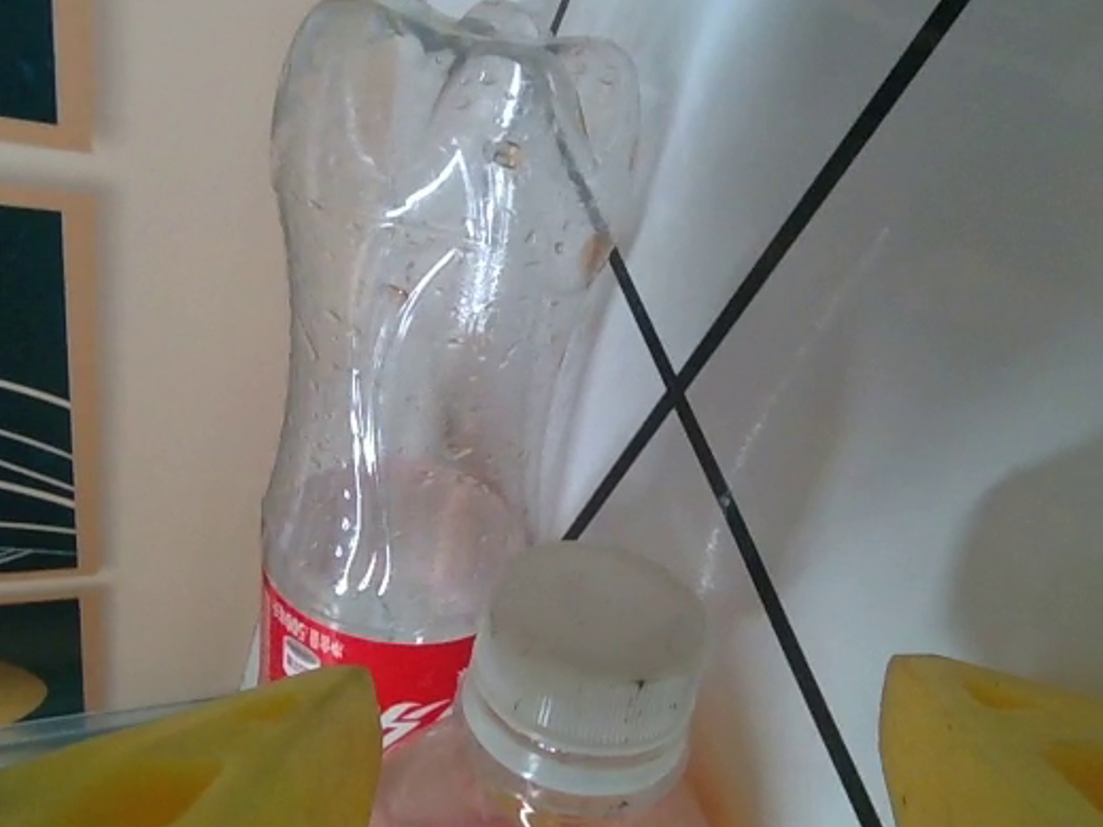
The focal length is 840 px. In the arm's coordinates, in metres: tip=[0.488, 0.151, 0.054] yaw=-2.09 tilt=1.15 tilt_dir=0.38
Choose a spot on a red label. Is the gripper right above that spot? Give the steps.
Red label: pixel (423, 672)
Spot straight below the gripper: (878, 668)
Gap right in the image ~ -0.094 m
Gap up in the image ~ -0.011 m
Image right, in the arm's axes = (cos(yaw), sin(yaw)) = (cos(-2.09), sin(-2.09)) = (-0.496, -0.868)
Image up, in the arm's axes = (-sin(yaw), cos(yaw)) = (0.868, -0.496)
Move = gap right * image right + gap up * image up = -0.094 * (-0.496, -0.868) + (-0.011) * (0.868, -0.496) = (0.037, 0.087) m
Target = tip + move = (0.488, 0.151) + (0.037, 0.087) = (0.525, 0.238) m
Distance to move = sqrt(0.037**2 + 0.087**2) = 0.095 m
Lined up (within 0.02 m)? 0.095 >= 0.02, so no
